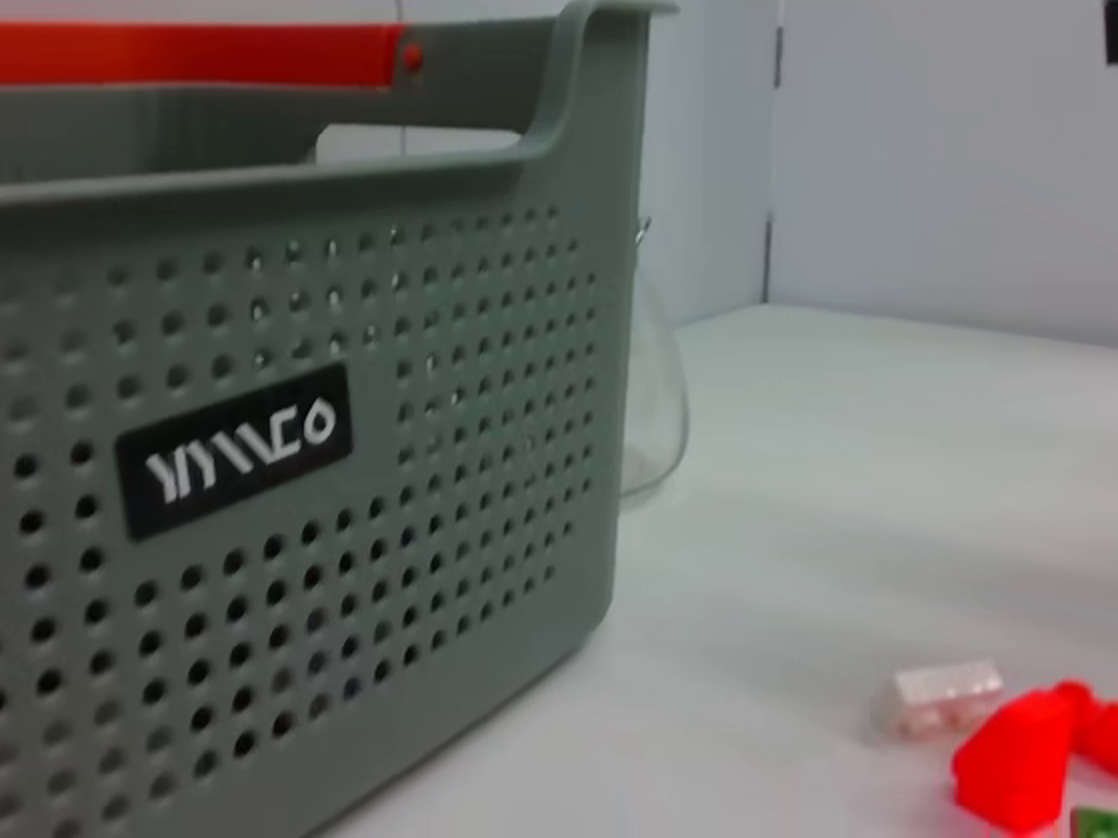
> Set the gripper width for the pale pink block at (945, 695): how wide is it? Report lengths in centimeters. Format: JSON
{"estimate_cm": 1.7}
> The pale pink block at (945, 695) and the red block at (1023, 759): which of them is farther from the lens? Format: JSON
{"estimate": "pale pink block"}
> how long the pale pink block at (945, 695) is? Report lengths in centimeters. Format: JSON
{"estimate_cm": 3.3}
